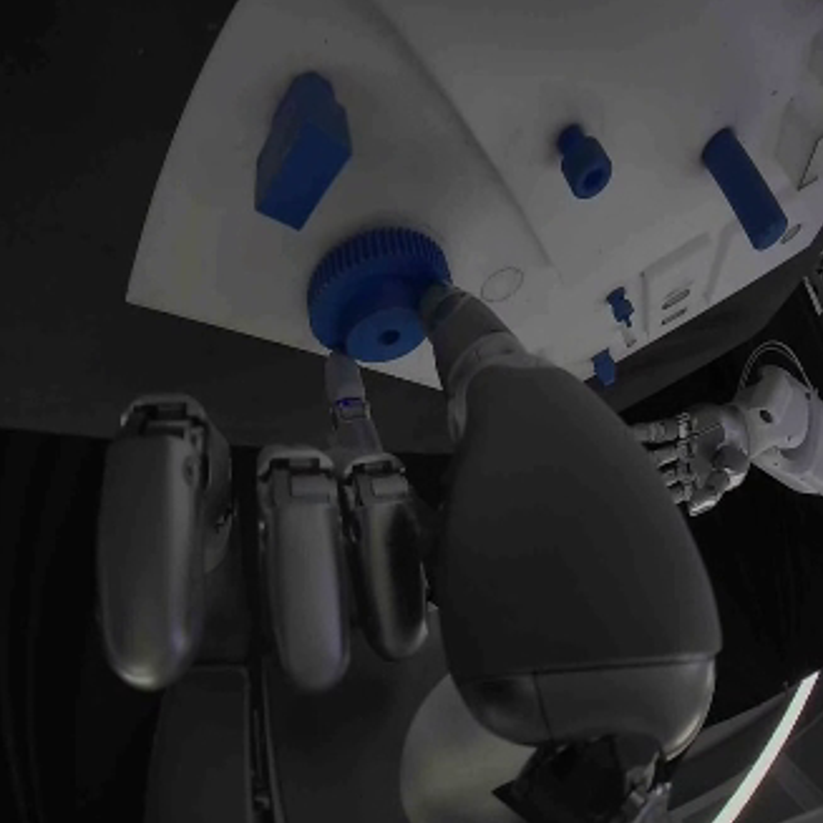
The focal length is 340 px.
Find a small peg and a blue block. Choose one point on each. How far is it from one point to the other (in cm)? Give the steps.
Small peg: at (582, 159), depth ≈ 7.6 cm
Blue block: at (300, 152), depth ≈ 5.6 cm
Offset in the image plane ≈ 6.7 cm
Depth offset = 7.6 - 5.6 = 2.0 cm
Straight-line distance = sqrt(offset in the image plane^2 + depth offset^2) = sqrt(6.7^2 + 2.0^2) = 7.0 cm
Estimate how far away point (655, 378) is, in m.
0.510
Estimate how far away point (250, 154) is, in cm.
7.5
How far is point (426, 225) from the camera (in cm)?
11.8
